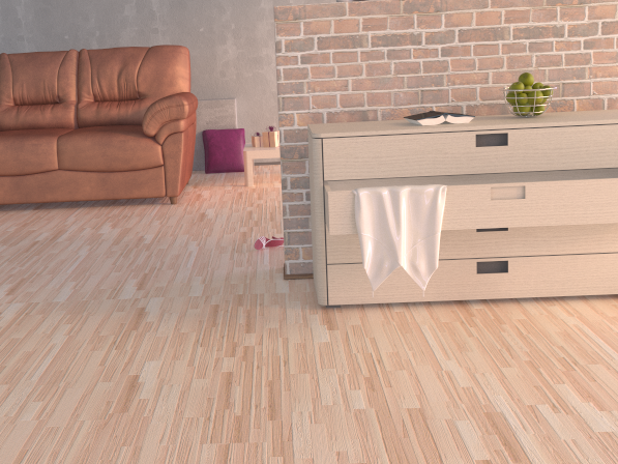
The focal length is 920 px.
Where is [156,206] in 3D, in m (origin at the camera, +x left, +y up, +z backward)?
(0.91, 0.15, -5.46)

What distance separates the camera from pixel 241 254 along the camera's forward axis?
410 centimetres

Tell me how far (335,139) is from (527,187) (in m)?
0.63

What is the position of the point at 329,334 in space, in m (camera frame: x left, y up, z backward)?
(-0.06, -0.32, -2.94)

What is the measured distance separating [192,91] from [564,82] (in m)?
4.04

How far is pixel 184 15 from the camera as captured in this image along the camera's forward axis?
274 inches

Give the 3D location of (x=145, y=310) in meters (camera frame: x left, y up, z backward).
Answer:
(0.59, -0.28, -3.26)

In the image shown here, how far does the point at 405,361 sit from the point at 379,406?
0.34 meters

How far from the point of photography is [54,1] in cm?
689

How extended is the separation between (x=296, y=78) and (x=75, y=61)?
3.06 meters

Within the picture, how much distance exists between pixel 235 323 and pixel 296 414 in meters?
0.81

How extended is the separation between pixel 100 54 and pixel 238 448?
4492mm

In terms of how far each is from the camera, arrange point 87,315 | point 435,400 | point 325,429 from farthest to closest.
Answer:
point 87,315, point 435,400, point 325,429

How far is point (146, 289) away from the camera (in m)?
3.55

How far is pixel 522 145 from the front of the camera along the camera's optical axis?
3106 millimetres

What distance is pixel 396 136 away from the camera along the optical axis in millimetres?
3083

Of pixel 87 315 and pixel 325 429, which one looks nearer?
pixel 325 429

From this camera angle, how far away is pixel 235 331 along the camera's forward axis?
2983 mm

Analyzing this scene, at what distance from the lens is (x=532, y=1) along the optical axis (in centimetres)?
346

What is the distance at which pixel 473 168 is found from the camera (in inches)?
123

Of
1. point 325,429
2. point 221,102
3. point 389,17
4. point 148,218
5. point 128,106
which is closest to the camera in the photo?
point 325,429

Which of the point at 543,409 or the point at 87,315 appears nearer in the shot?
the point at 543,409

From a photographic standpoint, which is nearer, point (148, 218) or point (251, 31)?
point (148, 218)
